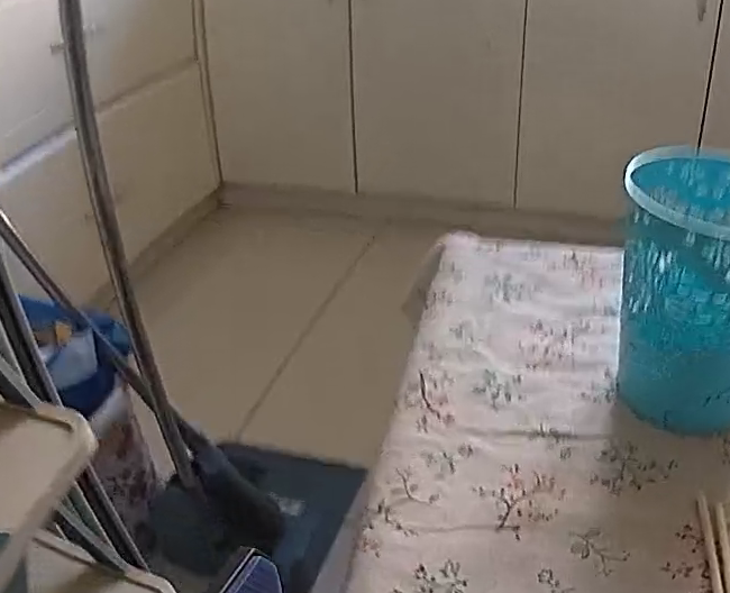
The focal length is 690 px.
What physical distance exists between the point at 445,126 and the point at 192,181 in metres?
0.62

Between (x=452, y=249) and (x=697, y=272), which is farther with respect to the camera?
(x=452, y=249)

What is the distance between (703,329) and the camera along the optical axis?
0.37m

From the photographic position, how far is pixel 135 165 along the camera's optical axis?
1422 millimetres

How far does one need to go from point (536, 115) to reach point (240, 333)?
73.7 cm

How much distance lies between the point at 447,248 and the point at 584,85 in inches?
32.84

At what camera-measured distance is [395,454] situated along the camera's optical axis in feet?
1.42

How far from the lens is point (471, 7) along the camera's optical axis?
129.8 cm

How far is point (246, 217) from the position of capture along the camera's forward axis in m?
1.74

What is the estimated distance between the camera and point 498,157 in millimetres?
1457

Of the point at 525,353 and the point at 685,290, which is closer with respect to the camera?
the point at 685,290

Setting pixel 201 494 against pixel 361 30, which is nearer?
pixel 201 494

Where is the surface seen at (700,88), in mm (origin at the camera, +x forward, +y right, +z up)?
(1202, 632, 427)

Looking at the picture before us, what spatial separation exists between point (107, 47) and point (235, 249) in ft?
1.86

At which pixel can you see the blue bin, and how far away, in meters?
(718,294), 0.353 meters

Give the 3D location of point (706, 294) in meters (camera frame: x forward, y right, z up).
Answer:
(0.356, 0.191, 0.003)

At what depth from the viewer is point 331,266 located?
4.947 ft

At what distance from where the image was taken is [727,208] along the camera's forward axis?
437 mm
